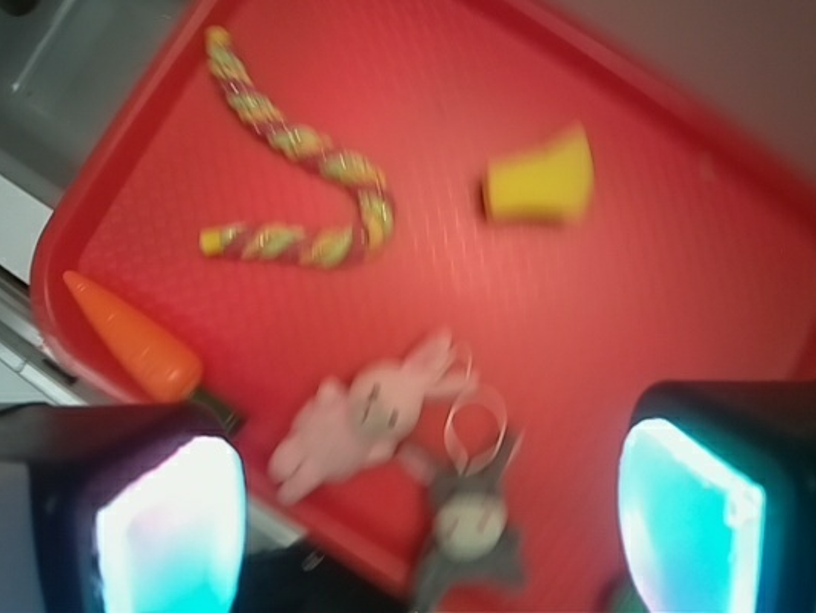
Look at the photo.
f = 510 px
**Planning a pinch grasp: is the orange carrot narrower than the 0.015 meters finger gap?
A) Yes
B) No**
B

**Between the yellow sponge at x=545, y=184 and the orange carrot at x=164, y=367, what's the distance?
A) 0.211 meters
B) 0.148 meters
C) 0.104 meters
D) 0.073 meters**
A

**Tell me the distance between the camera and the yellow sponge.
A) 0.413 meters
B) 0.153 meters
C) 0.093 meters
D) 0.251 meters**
D

